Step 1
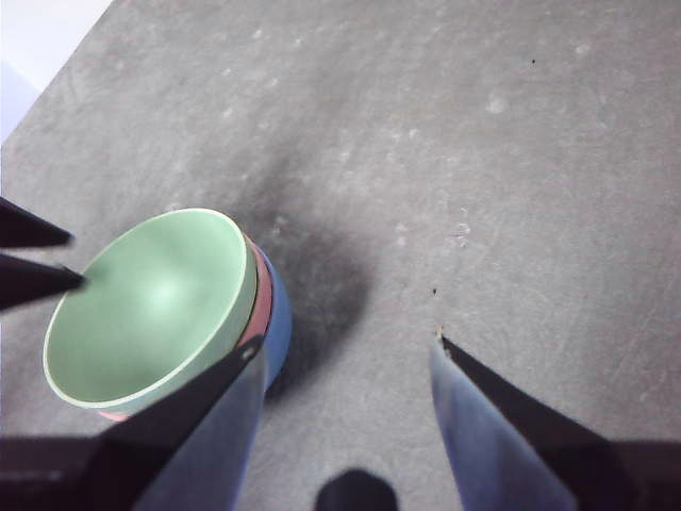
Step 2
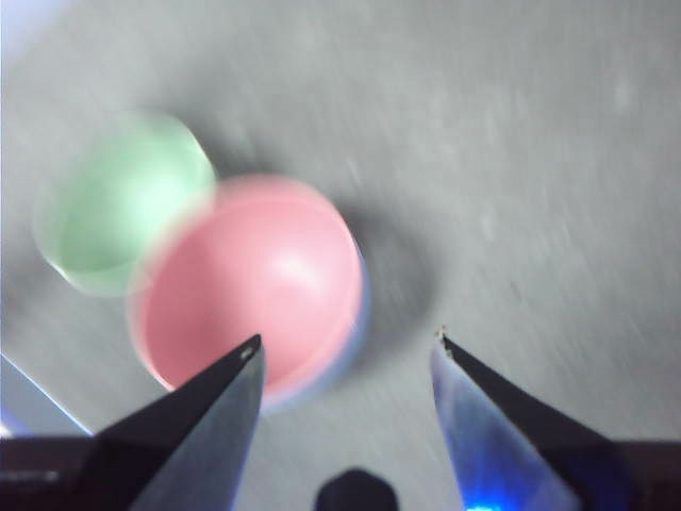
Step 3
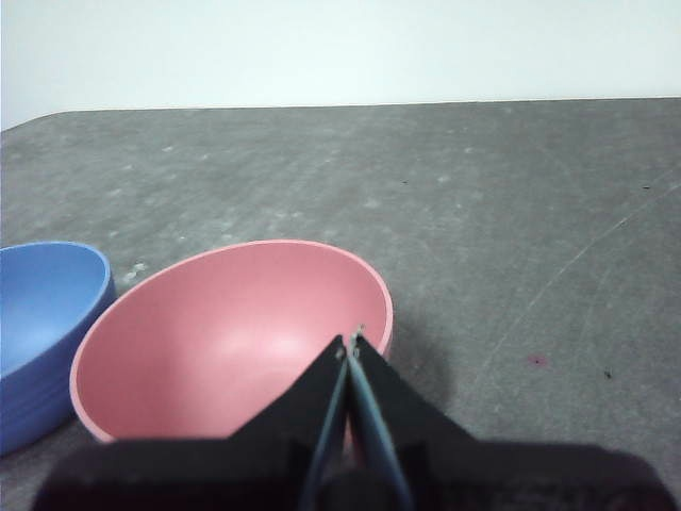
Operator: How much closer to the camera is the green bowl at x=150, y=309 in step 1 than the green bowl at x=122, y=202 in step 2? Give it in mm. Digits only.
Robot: 75
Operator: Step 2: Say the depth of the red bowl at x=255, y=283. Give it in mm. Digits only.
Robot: 388
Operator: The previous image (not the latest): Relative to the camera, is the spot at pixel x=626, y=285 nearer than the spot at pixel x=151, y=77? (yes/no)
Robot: Yes
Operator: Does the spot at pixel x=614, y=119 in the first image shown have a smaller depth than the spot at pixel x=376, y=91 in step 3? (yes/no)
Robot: Yes
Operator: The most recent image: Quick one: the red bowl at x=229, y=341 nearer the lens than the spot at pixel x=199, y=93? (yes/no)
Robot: Yes
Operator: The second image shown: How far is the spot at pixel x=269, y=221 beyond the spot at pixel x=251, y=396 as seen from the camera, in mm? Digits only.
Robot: 250
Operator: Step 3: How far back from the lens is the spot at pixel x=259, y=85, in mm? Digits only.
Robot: 822
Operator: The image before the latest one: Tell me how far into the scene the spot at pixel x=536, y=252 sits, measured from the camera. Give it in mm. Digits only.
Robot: 349
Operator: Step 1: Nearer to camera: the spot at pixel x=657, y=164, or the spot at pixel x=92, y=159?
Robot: spot at pixel x=657, y=164
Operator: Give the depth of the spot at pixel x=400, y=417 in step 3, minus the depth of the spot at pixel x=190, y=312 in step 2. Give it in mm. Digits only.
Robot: -268
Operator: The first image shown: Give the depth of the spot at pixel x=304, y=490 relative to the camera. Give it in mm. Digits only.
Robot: 330
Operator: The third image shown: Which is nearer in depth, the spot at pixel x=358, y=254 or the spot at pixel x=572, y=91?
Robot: spot at pixel x=358, y=254
